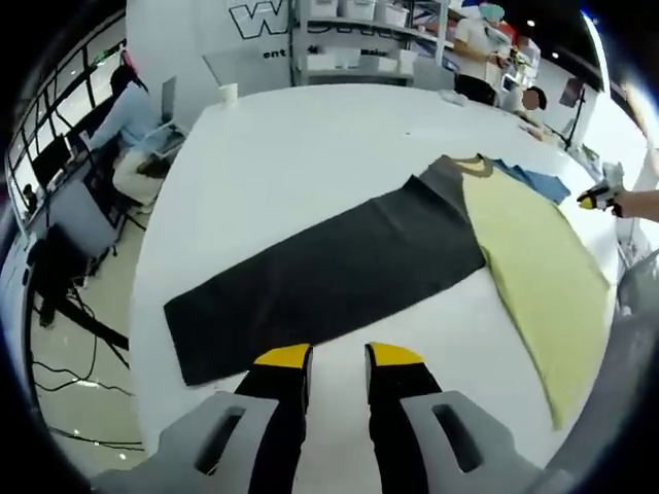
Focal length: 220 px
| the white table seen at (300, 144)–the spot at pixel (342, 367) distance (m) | 0.340 |
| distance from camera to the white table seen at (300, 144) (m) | 0.346 |
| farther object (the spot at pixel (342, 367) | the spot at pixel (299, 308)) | spot at pixel (299, 308) |
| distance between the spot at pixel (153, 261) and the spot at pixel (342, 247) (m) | 0.221 |
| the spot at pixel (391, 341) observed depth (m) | 0.155 |
